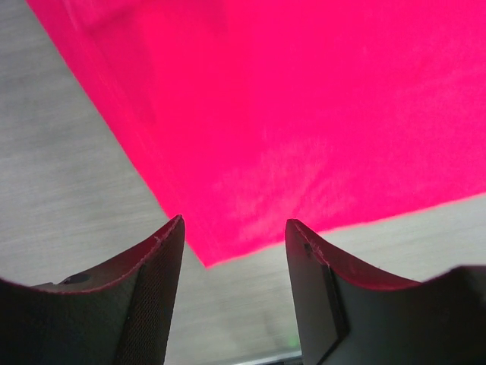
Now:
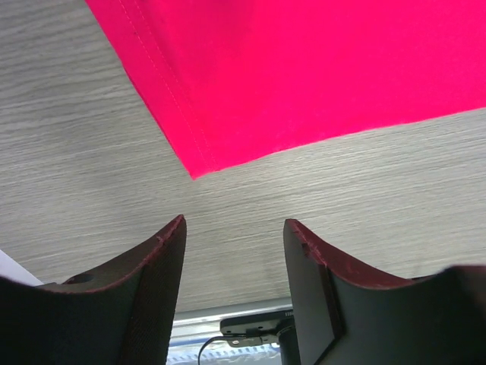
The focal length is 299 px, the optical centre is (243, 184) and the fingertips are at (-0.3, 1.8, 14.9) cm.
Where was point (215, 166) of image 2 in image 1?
[222, 256]
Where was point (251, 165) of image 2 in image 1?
[250, 255]
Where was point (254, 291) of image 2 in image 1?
[256, 346]
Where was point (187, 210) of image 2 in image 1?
[201, 288]
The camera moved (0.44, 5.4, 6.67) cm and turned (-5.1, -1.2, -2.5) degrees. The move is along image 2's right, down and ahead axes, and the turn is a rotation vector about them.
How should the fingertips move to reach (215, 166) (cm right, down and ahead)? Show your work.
In image 1: (222, 256)
Lens distortion: small
Corrected for the turn = (222, 256) rotated by (5.1, 1.2, 2.5) degrees = (226, 227)
Parallax in y = 227 - 166 = 61 px
Pixels from centre = 227 - 184 = 43 px
Depth = (focal length * move down - pixels from centre * move ahead) / parallax = (299 * 5.4 - 43 * 6.67) / 61 = (1614.6 - 286.81) / 61 = 1327.79 / 61 = 21.8 cm
Right of the camera = (x - centre x) * depth / focal length = (215 - 243) * 21.8 / 299 = -2.0 cm
Down from the camera = (y - centre y) * depth / focal length = (166 - 184) * 21.8 / 299 = -1.3 cm
From the fingertips = (right, down, depth) - fingertips = (-2.0, -1.3, 21.8) - (-0.3, 1.8, 14.9) = (-1.7, -3.1, 6.9) cm
Between the fingers? no
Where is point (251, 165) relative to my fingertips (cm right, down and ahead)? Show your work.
In image 1: (250, 255)
Lens distortion: small
Corrected for the turn = (250, 255) rotated by (5.1, 1.2, 2.5) degrees = (254, 228)
Parallax in y = 228 - 165 = 63 px
Pixels from centre = 228 - 184 = 44 px
Depth = (focal length * move down - pixels from centre * move ahead) / parallax = (299 * 5.4 - 44 * 6.67) / 63 = (1614.6 - 293.48) / 63 = 1321.12 / 63 = 21.0 cm
Right of the camera = (x - centre x) * depth / focal length = (251 - 243) * 21.0 / 299 = 0.6 cm
Down from the camera = (y - centre y) * depth / focal length = (165 - 184) * 21.0 / 299 = -1.3 cm
From the fingertips = (right, down, depth) - fingertips = (0.6, -1.3, 21.0) - (-0.3, 1.8, 14.9) = (0.9, -3.1, 6.1) cm
Between the fingers? no
